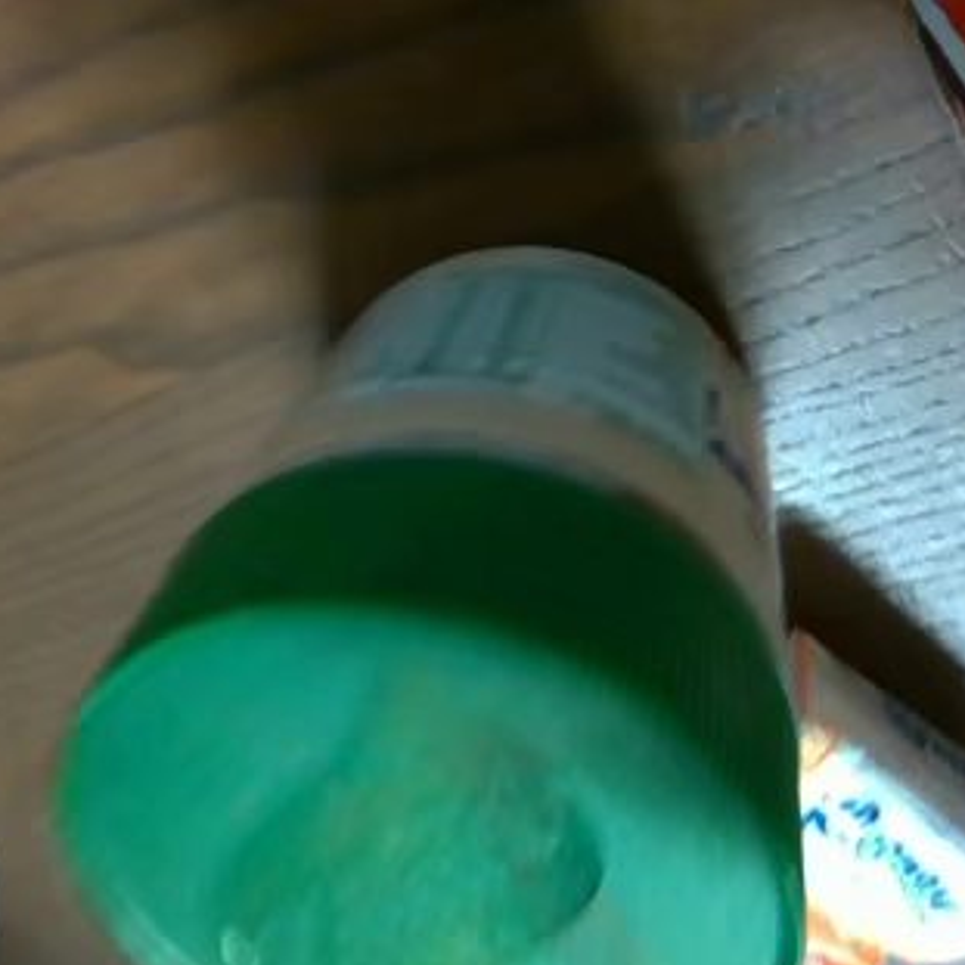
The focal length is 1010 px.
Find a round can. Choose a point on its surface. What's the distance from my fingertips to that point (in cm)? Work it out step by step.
Where the fingertips would meet: pixel (466, 867), depth ≈ 9.5 cm
Round can: pixel (426, 792), depth ≈ 7.9 cm
Forward = object depth - fingertip depth = 7.9 - 9.5 = -1.6 cm
Right of the fingertips ≈ -0.3 cm
Down from the fingertips ≈ -1.2 cm
Distance = √(forward² + right² + down²) = √((-1.6)² + (-0.3)² + (-1.2)²) = 2.0 cm
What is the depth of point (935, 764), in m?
0.148
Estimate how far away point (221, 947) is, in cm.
9.3
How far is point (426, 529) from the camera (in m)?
0.078
